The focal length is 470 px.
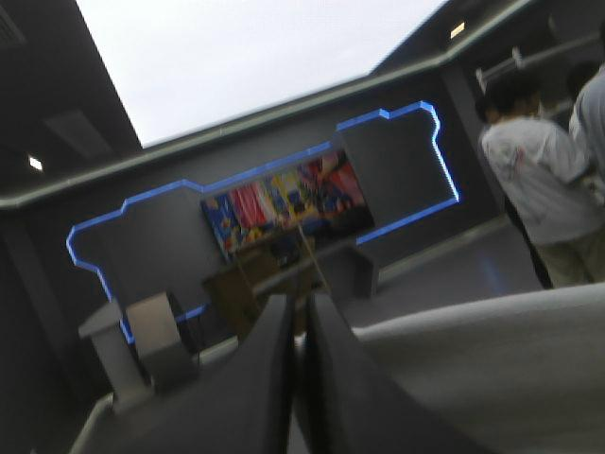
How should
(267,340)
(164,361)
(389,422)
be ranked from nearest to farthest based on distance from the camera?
(389,422) → (267,340) → (164,361)

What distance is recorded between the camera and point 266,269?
4725 millimetres

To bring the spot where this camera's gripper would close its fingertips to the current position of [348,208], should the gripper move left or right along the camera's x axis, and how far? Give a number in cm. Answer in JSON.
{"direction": "right", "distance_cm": 66.0}

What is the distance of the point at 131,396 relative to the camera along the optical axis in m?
5.021

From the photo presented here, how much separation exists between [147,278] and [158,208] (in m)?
0.882

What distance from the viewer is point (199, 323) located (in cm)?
562.6

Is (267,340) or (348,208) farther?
(348,208)

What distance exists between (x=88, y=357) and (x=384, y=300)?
3529 mm

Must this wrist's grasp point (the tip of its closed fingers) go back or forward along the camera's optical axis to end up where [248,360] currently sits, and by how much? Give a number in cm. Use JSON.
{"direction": "back", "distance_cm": 3.5}

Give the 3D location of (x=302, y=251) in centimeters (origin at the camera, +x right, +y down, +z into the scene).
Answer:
(3.3, 51.2, 504.1)

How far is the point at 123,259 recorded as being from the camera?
577.0 centimetres

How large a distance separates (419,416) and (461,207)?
6.903 metres

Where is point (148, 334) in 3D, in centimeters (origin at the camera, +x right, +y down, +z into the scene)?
(-156.7, 136.6, 491.3)

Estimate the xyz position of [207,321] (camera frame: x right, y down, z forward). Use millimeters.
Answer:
(-1101, 1414, 5643)

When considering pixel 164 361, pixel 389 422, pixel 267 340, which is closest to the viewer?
pixel 389 422

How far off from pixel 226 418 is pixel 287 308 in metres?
0.041

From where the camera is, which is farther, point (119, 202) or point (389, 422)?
point (119, 202)

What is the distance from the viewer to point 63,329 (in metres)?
5.577

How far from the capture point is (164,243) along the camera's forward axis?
230.63 inches

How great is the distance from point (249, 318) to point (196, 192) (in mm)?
2111

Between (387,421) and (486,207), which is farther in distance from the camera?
(486,207)

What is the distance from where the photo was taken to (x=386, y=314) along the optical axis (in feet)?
15.178

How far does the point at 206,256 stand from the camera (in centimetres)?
588.4

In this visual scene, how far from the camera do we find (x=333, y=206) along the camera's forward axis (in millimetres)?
6230

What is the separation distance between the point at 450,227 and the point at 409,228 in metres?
0.581

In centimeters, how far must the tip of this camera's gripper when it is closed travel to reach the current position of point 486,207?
701.9

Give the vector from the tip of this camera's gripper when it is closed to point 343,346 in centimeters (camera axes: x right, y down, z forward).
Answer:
(0.7, -0.4, -3.1)
